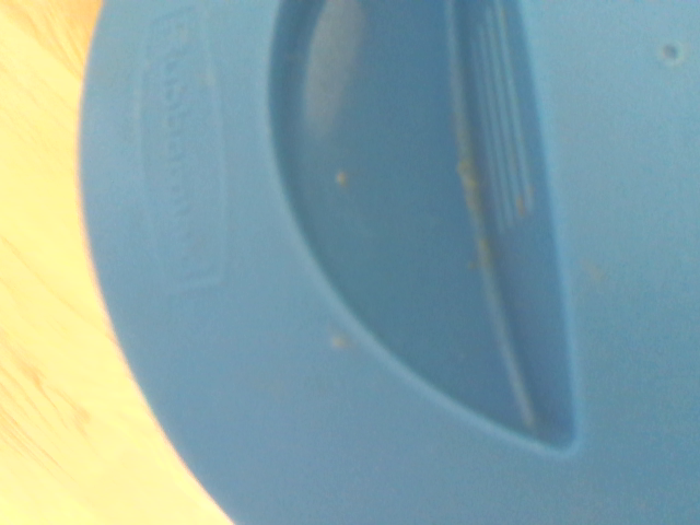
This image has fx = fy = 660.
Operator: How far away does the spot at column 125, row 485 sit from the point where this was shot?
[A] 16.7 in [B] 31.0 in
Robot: [A] 16.7 in
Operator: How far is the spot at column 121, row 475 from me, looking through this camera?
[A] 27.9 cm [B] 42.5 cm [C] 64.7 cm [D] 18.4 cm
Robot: [B] 42.5 cm
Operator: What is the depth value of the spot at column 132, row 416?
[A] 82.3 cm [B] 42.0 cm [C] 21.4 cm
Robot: [B] 42.0 cm
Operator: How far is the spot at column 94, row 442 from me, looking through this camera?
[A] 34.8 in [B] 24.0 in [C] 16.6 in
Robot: [C] 16.6 in
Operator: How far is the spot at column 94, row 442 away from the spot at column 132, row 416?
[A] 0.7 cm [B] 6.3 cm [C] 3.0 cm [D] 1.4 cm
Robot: [C] 3.0 cm
